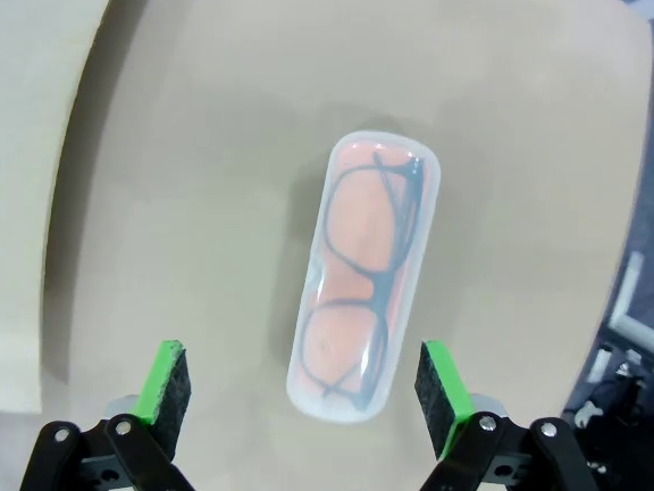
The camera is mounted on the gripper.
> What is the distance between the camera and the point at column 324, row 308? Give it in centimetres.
24.4 centimetres
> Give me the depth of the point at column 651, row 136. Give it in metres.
1.089 metres
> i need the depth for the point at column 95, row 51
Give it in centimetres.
21.4 centimetres
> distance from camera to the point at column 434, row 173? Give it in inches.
9.1 inches
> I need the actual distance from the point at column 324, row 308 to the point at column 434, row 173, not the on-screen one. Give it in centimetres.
10.3 centimetres
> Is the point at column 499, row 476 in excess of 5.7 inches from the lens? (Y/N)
N
